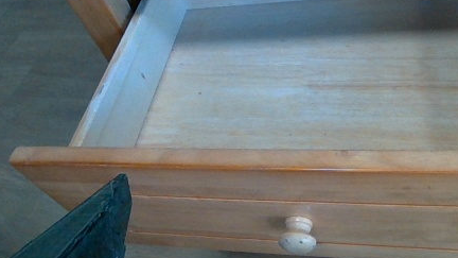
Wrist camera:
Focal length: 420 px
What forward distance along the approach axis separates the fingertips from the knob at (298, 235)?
0.110 meters.
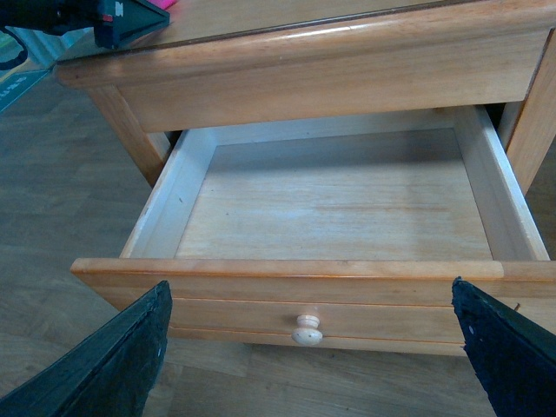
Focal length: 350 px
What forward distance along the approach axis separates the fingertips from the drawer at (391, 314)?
0.108 meters.
